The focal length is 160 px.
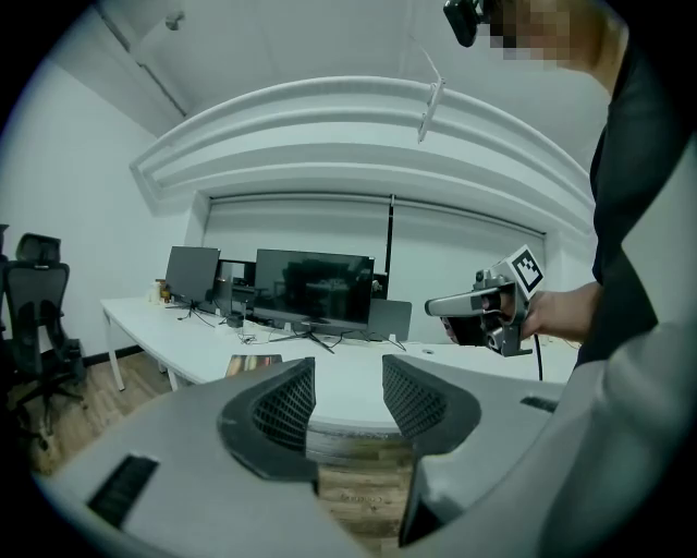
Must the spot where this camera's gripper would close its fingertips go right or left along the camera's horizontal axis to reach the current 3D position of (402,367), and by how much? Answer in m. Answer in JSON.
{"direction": "right", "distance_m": 0.025}

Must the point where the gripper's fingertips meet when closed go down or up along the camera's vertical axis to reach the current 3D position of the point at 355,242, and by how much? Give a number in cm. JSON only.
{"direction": "up", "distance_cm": 32.4}

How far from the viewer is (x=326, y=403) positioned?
39.0 centimetres

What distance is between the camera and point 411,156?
974 mm

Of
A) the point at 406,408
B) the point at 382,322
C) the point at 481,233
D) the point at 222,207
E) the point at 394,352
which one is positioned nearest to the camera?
the point at 406,408

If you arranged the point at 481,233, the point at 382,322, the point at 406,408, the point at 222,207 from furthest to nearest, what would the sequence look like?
the point at 222,207 → the point at 481,233 → the point at 382,322 → the point at 406,408

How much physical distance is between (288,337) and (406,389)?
856mm

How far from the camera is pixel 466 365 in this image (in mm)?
627

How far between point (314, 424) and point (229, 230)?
5.350 feet

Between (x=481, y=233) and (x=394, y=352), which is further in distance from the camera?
(x=481, y=233)

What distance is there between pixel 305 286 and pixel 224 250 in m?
1.09

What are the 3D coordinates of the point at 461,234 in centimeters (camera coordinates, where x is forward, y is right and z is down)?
(118.9, 91.7, -35.7)

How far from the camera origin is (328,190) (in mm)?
1212

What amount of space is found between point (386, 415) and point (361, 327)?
0.44m

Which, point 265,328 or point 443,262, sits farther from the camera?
point 443,262

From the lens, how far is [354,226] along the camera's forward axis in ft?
4.06

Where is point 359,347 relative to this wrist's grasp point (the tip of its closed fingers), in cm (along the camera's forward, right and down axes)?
(72.6, 4.3, 31.5)

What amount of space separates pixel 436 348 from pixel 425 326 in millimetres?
327

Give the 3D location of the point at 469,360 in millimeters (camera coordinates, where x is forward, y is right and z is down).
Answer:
(679, 610, 420)

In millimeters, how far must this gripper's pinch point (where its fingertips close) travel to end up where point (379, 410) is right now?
422

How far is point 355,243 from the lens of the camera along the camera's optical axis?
1.23 metres

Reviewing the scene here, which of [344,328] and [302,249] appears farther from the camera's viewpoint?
[302,249]

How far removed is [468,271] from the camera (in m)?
1.17

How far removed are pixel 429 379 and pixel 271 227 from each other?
146.8 centimetres

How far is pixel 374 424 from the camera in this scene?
1.085 ft

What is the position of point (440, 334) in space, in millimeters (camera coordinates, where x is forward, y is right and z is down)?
(1163, 709, 441)

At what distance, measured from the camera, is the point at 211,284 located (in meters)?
0.87
